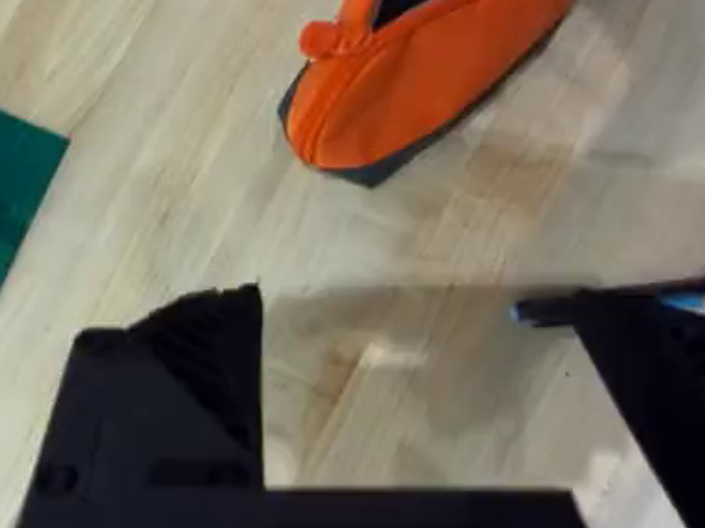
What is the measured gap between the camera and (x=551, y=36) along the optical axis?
40.1cm

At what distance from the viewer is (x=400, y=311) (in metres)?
0.388

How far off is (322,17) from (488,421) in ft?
0.837

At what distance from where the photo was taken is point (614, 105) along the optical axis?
0.393 metres

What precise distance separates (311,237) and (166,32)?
16.7 centimetres

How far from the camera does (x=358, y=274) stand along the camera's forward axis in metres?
0.393

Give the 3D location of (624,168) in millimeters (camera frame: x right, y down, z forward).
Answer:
(145, -52, 388)

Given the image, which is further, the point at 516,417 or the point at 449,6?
the point at 516,417

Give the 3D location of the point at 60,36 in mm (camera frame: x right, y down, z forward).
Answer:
(-196, -154, 432)

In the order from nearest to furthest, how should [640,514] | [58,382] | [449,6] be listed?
1. [449,6]
2. [640,514]
3. [58,382]

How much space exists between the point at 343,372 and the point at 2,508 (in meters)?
0.225

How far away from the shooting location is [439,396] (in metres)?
0.380

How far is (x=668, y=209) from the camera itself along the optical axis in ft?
1.257

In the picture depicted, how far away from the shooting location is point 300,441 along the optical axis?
383mm

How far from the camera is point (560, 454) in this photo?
0.371 meters

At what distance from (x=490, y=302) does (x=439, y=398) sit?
0.195ft

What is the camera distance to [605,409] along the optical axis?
14.64 inches

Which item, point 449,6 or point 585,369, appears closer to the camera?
point 449,6

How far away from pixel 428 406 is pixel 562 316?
8.4cm

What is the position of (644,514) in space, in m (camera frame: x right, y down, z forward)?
(0.144, 0.125, 0.364)

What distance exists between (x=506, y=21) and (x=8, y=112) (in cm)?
31.8

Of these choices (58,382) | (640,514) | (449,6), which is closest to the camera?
(449,6)

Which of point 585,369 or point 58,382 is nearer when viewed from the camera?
point 585,369
